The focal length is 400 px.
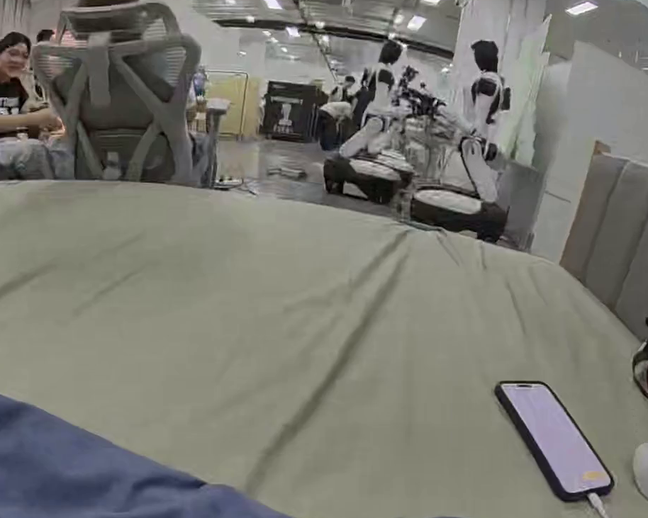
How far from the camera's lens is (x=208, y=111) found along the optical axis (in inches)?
54.52

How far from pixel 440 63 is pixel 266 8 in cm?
327.7

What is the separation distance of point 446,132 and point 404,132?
0.591 m

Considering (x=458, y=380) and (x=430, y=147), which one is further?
(x=430, y=147)

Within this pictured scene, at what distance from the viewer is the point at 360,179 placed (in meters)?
3.692

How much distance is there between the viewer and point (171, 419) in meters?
0.291

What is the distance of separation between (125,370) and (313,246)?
1.508 feet

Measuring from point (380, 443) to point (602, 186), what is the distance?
95.3 cm

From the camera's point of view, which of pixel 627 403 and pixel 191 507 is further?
pixel 627 403

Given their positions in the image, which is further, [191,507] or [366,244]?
[366,244]

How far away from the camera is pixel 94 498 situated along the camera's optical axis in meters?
0.181

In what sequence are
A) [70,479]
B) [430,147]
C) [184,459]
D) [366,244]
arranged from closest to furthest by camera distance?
[70,479], [184,459], [366,244], [430,147]

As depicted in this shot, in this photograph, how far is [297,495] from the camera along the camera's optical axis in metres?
0.245

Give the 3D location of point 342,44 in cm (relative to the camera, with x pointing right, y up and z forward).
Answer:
(38.7, 406.4, 706.0)

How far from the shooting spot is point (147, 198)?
956 mm

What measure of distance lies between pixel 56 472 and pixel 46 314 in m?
0.275

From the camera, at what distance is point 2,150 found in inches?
51.10

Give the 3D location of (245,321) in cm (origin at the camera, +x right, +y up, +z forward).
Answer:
(-9.1, -7.1, 45.8)

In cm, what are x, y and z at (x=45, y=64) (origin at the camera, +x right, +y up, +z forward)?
(-78.1, 63.1, 94.0)

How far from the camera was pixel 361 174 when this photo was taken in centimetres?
366.6

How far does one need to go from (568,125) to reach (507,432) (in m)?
2.988

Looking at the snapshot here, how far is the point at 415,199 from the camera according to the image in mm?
2944

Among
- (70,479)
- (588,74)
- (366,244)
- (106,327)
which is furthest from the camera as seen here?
(588,74)
